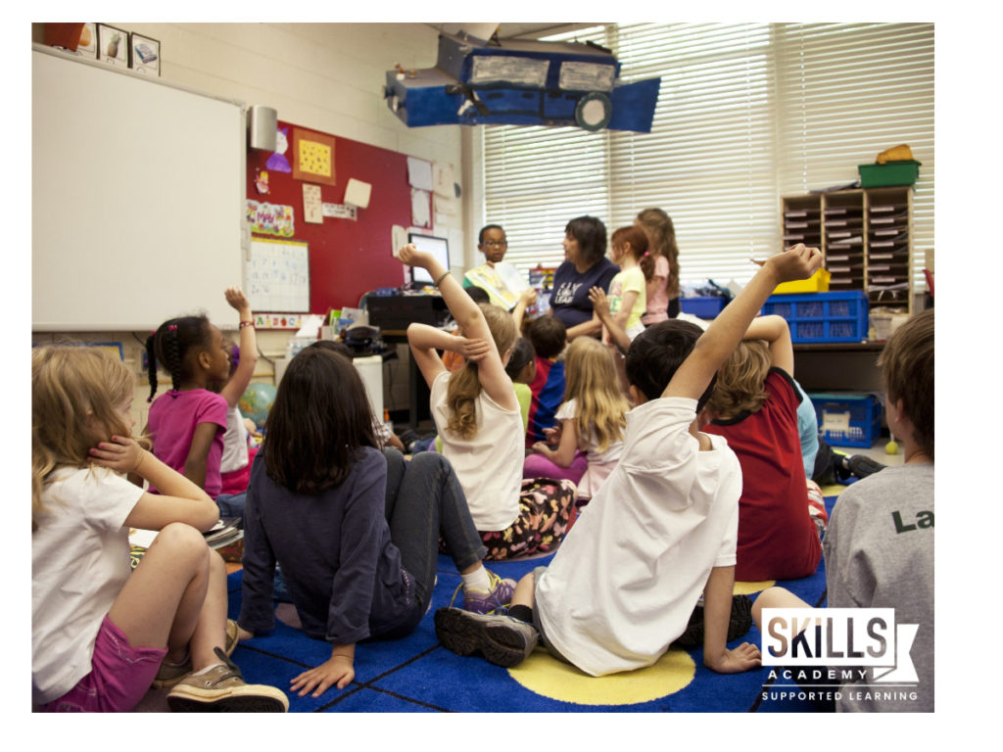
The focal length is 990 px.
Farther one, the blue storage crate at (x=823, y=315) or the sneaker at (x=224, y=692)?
The blue storage crate
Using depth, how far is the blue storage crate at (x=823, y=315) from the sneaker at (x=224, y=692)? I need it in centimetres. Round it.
274 cm
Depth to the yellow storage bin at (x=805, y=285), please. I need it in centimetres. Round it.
372 cm
